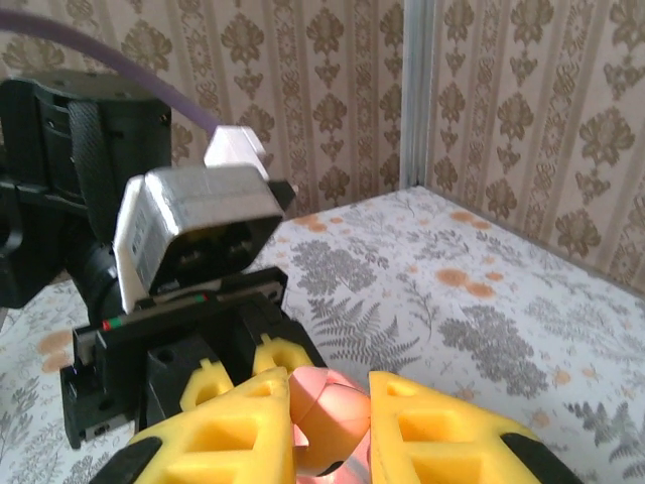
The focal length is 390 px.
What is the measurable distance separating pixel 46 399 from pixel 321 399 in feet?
1.418

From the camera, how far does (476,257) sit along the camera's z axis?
558 millimetres

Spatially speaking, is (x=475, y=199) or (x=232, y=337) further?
(x=475, y=199)

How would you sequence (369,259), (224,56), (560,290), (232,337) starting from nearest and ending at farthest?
(232,337) → (560,290) → (369,259) → (224,56)

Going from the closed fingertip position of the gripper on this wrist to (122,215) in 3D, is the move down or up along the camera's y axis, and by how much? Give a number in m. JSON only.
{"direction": "up", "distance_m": 0.044}

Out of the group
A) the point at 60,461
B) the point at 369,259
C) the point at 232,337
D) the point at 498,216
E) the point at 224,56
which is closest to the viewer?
the point at 232,337

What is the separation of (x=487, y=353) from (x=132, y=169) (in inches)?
14.59

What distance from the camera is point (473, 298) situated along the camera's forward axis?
1.578 ft

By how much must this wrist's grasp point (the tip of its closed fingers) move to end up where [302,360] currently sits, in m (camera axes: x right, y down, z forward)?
(-0.011, 0.014, 0.070)

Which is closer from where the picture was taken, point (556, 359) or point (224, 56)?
point (556, 359)

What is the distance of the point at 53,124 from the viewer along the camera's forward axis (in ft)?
0.580

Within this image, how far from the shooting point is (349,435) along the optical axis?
82mm

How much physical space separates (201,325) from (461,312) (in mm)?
372

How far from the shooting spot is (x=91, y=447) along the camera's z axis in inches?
13.47

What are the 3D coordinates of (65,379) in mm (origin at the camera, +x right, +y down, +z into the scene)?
(-99, 52, 147)

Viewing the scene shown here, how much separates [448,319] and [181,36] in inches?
21.32

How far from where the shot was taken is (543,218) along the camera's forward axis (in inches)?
23.65

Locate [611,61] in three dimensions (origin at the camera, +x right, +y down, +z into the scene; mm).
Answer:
(339, -214, 462)

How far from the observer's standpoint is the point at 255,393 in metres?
0.080

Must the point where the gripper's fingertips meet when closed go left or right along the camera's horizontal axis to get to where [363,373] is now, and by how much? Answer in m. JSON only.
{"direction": "right", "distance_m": 0.037}

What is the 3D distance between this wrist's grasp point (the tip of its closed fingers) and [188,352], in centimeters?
7.3

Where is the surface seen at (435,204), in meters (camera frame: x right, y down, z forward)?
(0.201, -0.068, 0.716)

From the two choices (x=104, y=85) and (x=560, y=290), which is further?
(x=560, y=290)

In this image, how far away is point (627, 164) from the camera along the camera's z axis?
1.552 feet

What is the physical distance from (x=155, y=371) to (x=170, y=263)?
0.146ft

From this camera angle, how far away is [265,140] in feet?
2.289

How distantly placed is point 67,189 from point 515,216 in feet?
2.096
